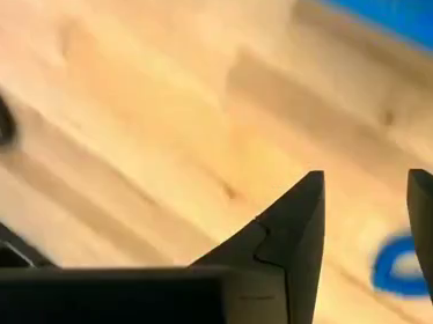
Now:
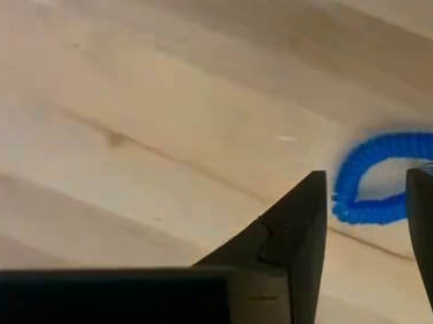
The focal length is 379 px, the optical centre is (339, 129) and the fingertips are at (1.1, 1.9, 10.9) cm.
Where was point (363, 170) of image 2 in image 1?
[396, 255]
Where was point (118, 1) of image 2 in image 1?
[257, 113]
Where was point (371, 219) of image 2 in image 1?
[398, 289]
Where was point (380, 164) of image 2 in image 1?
[407, 253]
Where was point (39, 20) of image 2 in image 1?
[206, 112]
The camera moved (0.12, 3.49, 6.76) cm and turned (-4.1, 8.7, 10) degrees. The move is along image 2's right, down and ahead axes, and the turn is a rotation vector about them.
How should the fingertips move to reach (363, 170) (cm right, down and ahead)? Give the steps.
Same point in image 1: (396, 255)
Lens distortion: small
Without the rotation = (396, 255) rotated by (4.1, -8.7, -10) degrees = (356, 218)
Disparity in y = 218 - 170 = 48 px
Pixels from centre = 218 - 129 = 89 px
Depth = (focal length * move down - pixels from centre * move ahead) / disparity = (379 * 3.49 - 89 * 6.76) / 48 = (1322.71 - 601.64) / 48 = 721.07 / 48 = 15.0 cm
Right of the camera = (x - centre x) * depth / focal length = (363 - 339) * 15.0 / 379 = 0.9 cm
Down from the camera = (y - centre y) * depth / focal length = (170 - 129) * 15.0 / 379 = 1.6 cm
From the fingertips = (right, down, depth) - fingertips = (0.9, 1.6, 15.0) - (1.1, 1.9, 10.9) = (-0.2, -0.3, 4.1) cm
Would closing now pinch that exact spot? no
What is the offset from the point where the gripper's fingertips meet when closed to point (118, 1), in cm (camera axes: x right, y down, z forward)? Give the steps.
Same point in image 1: (257, 113)
Lens distortion: small
Without the rotation = (257, 113) rotated by (4.1, -8.7, -10) degrees = (190, 105)
Disparity in y = 105 - 1 = 104 px
Pixels from centre = 105 - 129 = -24 px
Depth = (focal length * move down - pixels from centre * move ahead) / disparity = (379 * 3.49 - (-24) * 6.76) / 104 = (1322.71 - (-162.24)) / 104 = 1484.95 / 104 = 14.3 cm
Right of the camera = (x - centre x) * depth / focal length = (118 - 339) * 14.3 / 379 = -8.3 cm
Down from the camera = (y - centre y) * depth / focal length = (1 - 129) * 14.3 / 379 = -4.8 cm
From the fingertips = (right, down, depth) - fingertips = (-8.3, -4.8, 14.3) - (1.1, 1.9, 10.9) = (-9.4, -6.7, 3.4) cm
Would closing now pinch that exact spot? no
